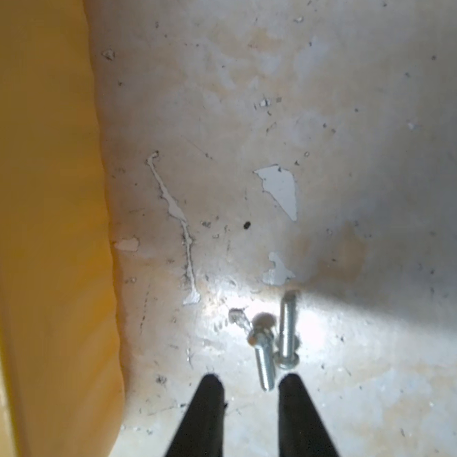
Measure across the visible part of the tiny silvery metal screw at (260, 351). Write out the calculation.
True span ≈ 2.4 cm
Edge pixels: (259, 328), (263, 389)
Span in the image = √((263 − 259)² + (389 − 328)²) = 61 px
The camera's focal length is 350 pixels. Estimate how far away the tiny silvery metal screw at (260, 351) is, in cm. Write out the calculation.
Distance = focal length × true span / span in the image = 350 × 2.4 / 61 = 13.8 cm
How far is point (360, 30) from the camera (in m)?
0.11
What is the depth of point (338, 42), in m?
0.11
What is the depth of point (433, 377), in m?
0.12
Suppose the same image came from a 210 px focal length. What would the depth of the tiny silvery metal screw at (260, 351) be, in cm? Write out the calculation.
Distance = focal length × true span / span in the image = 210 × 2.4 / 61 = 8.3 cm
